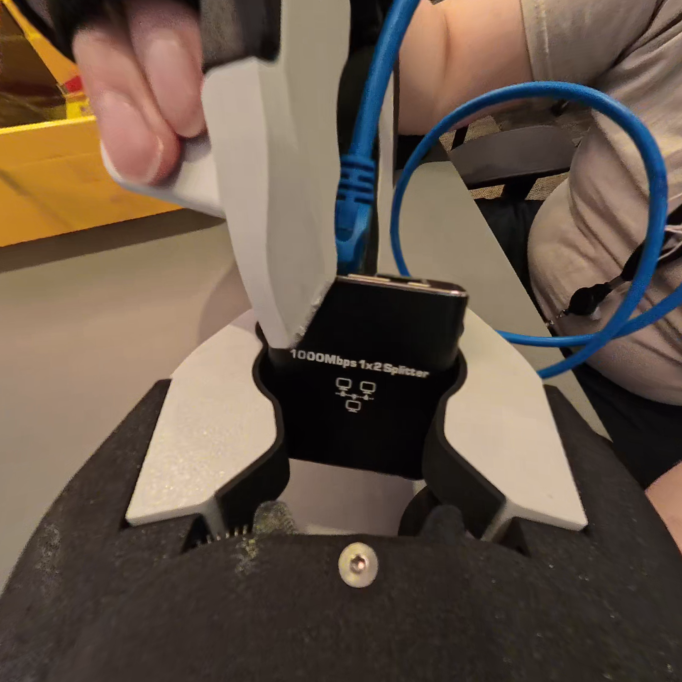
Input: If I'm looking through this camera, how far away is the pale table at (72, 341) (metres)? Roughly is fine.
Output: 0.28 m
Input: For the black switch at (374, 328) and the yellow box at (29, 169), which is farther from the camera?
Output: the yellow box
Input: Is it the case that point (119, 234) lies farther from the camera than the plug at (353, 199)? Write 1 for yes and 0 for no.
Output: 1
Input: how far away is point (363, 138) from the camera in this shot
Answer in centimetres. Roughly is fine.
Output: 8 cm
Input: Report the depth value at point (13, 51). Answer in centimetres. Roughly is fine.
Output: 30 cm
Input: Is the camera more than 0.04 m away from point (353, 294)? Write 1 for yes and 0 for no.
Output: 1
